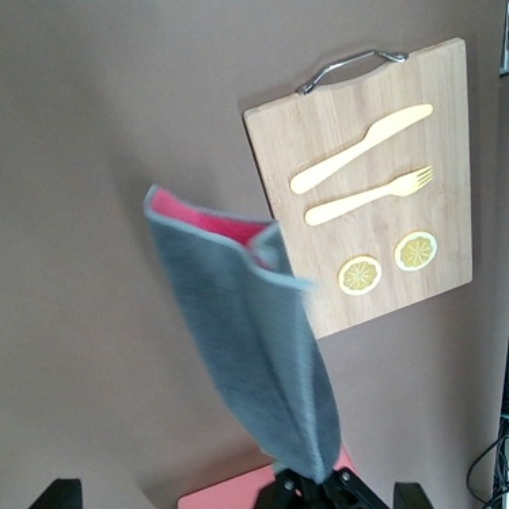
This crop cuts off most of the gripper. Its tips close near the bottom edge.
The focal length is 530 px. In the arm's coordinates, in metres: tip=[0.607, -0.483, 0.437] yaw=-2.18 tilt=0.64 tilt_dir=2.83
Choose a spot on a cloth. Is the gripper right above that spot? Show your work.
Cloth: at (249, 334)
Going straight down, the gripper lands at: (187, 223)
Offset right in the image ≈ 0.025 m
Offset up in the image ≈ -0.060 m
Image right, in the arm's axes = (cos(yaw), sin(yaw)) = (cos(-2.18), sin(-2.18)) = (-0.572, -0.820)
Image up, in the arm's axes = (-sin(yaw), cos(yaw)) = (0.820, -0.572)
Move = offset right × image right + offset up × image up = 0.025 × (-0.572, -0.820) + (-0.060) × (0.820, -0.572) = (-0.064, 0.014) m
Goal = tip + move = (0.607, -0.483) + (-0.064, 0.014) = (0.543, -0.469) m
Distance to move = √((-0.064)² + 0.014²) = 0.066 m
Lined up (within 0.02 m)? 0.066 ≥ 0.02, so no
